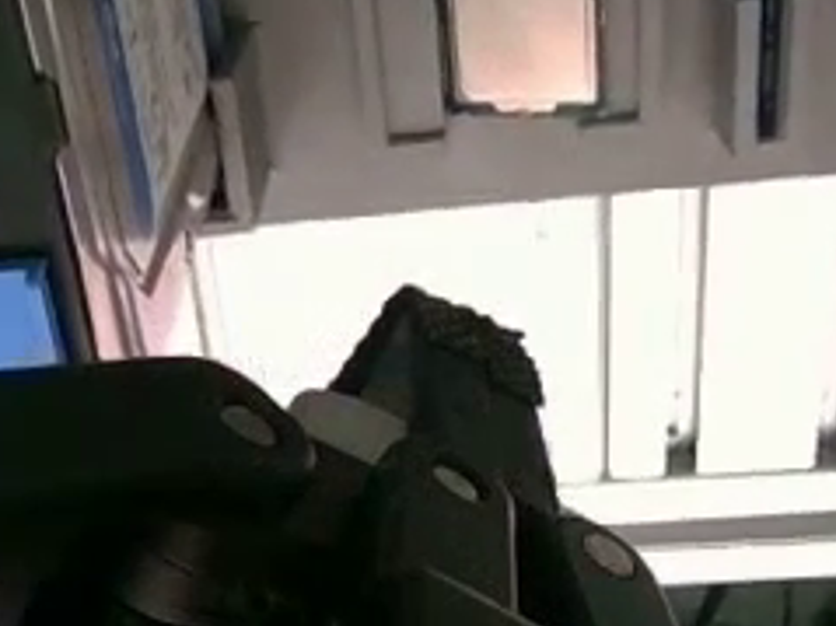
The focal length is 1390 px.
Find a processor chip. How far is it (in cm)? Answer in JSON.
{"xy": [519, 5], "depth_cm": 29.4}
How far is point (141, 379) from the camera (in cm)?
10.9
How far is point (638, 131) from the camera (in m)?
0.32
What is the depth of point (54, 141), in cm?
17.0
